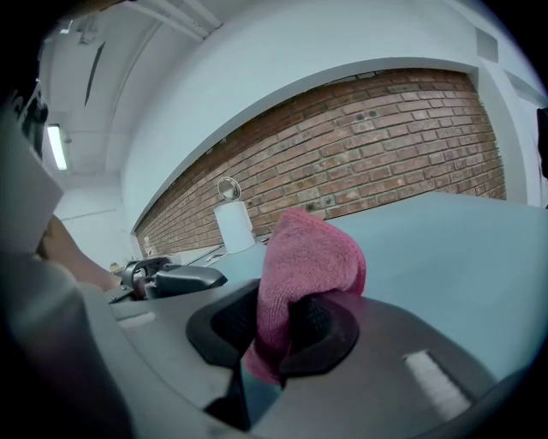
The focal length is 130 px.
**Question:** Of the point at x=293, y=300 and the point at x=228, y=223, is the latter farther from the camera? Reply YES or NO.
**Answer:** YES

**Question:** From the point at x=369, y=139, how far is the cloth at x=309, y=256?
**Answer:** The distance of the point at x=369, y=139 from the cloth at x=309, y=256 is about 676 millimetres.

**Question:** For this image, is the cloth at x=309, y=256 less than 200 millimetres away from the camera? Reply YES or NO.
**Answer:** YES

**Question:** What is the depth separation between the point at x=369, y=139 and the point at x=261, y=110, the farther of the two?
**Answer:** Along the optical axis, the point at x=261, y=110 is offset behind the point at x=369, y=139 by 102 millimetres.

**Question:** Report the depth value at the point at x=192, y=201.
**Answer:** The range from the camera to the point at x=192, y=201 is 981 millimetres.

**Question:** The point at x=270, y=110 — depth?
**Answer:** The distance between the lens and the point at x=270, y=110 is 610 millimetres.

**Question:** How far is the point at x=302, y=280 from me, looking through this camera?
**Answer:** The estimated depth of the point at x=302, y=280 from the camera is 74 millimetres.

